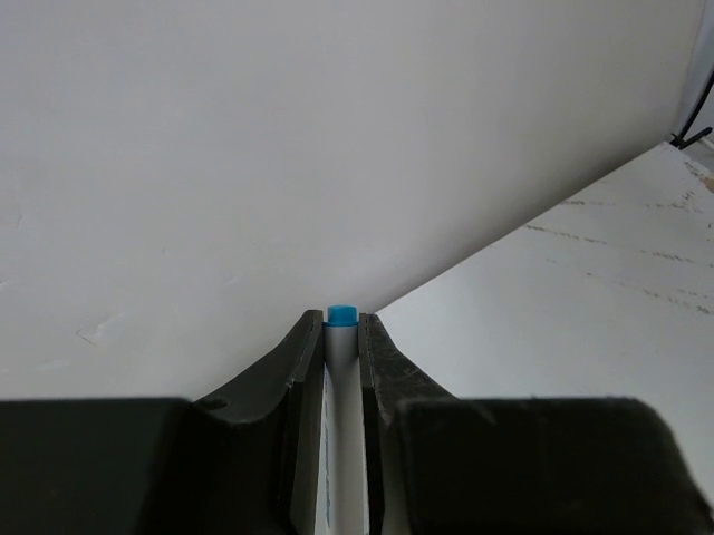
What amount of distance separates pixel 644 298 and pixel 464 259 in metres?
0.13

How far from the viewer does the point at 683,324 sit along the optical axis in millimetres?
269

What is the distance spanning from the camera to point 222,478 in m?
0.05

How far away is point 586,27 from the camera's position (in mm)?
260

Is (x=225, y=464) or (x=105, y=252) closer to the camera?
(x=225, y=464)

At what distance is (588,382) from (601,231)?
115 millimetres

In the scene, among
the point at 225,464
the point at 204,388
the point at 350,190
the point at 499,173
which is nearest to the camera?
the point at 225,464

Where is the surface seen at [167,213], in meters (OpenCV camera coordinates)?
(-0.103, -0.032, 0.232)

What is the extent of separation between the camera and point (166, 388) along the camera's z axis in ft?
1.07

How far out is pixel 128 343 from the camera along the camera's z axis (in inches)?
11.13

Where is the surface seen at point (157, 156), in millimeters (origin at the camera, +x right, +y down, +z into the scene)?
(-98, -57, 210)

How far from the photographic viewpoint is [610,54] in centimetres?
28.2

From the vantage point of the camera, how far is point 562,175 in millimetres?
345

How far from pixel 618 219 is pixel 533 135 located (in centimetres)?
8.9

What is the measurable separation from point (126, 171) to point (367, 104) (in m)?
0.13

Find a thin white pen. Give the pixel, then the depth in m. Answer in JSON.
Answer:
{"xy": [343, 436], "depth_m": 0.143}

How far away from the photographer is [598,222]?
1.051 feet

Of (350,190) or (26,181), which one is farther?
(350,190)
